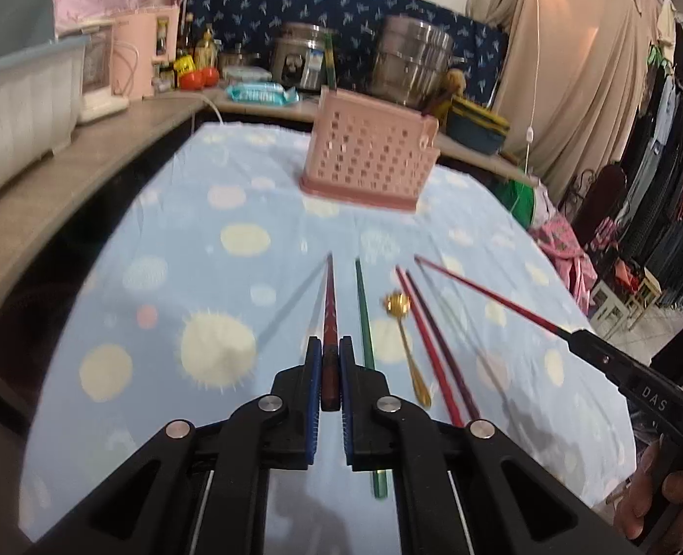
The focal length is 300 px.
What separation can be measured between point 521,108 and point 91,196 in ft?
5.01

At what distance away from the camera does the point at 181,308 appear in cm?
22.5

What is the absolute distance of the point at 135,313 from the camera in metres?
0.21

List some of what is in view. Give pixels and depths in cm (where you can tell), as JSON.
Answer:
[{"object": "dark red chopstick", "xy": [330, 310]}, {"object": "wooden shelf", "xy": [59, 177]}, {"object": "gold spoon", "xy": [403, 335], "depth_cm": 27.3}, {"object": "green chopstick", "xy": [365, 320], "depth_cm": 27.3}, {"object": "light blue spotted cloth", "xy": [212, 252], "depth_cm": 28.1}, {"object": "pink perforated utensil basket", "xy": [371, 151], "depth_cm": 37.7}]

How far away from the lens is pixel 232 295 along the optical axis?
252mm

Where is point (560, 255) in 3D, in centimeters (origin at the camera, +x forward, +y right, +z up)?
(97.1, 87.7, 7.8)

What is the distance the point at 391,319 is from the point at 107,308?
259mm

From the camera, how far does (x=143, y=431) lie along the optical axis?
14.8 centimetres

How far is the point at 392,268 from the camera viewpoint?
33.7 cm

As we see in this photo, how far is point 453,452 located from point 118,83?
0.82 meters

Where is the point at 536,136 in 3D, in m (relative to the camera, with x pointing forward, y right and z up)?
(1.152, 0.982, 0.683)

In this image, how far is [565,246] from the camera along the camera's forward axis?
0.98m

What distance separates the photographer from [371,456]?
63 mm

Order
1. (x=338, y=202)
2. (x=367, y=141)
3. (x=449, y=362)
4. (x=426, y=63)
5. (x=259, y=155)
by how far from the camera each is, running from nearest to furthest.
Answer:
(x=449, y=362)
(x=367, y=141)
(x=338, y=202)
(x=259, y=155)
(x=426, y=63)

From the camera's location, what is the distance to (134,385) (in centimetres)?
16.7

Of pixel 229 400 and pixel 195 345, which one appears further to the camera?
pixel 195 345

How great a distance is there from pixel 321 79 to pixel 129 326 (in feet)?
3.36

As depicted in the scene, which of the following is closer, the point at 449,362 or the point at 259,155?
the point at 449,362
